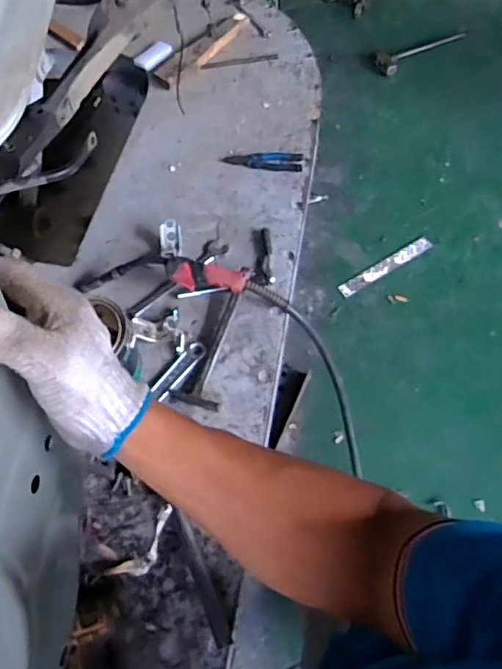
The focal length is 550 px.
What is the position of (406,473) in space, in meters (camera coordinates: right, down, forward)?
(0.415, 0.364, 1.578)

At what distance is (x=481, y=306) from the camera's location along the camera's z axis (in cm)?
174.0

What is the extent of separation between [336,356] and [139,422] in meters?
1.356

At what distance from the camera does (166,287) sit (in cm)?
117.4

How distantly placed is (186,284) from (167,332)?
0.348ft

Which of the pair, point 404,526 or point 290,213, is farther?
point 290,213

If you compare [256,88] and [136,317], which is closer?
[136,317]

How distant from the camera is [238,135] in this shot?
4.614ft

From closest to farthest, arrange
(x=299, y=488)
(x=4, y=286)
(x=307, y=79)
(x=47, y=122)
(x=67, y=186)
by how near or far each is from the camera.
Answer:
(x=4, y=286)
(x=299, y=488)
(x=47, y=122)
(x=307, y=79)
(x=67, y=186)

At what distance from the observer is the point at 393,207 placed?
6.588 ft

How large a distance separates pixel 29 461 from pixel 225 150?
3.738 feet

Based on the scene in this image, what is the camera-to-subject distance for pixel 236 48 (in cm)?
160.4

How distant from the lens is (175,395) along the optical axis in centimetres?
106.5

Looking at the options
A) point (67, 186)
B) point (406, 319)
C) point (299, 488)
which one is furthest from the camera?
point (67, 186)

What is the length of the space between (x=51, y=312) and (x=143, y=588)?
28.51 inches

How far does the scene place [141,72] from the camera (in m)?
1.625

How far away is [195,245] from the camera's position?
1.245 metres

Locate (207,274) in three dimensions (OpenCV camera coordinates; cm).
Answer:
(-9.1, -12.5, 112.5)

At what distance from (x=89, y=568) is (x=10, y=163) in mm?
723

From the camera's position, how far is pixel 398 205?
79.02 inches

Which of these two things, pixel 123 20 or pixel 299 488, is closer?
pixel 299 488

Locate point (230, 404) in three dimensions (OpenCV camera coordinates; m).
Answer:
(-0.040, 0.127, 1.062)

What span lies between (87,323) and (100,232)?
98.3cm
